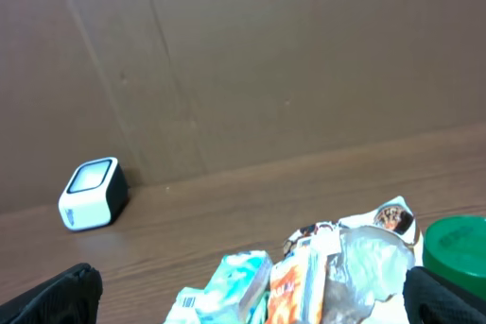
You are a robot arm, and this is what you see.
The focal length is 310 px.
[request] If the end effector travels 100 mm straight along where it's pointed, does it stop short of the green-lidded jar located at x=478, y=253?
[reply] Nope
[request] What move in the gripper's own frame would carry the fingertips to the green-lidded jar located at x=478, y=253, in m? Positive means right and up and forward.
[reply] [0.136, -0.054, 0.078]
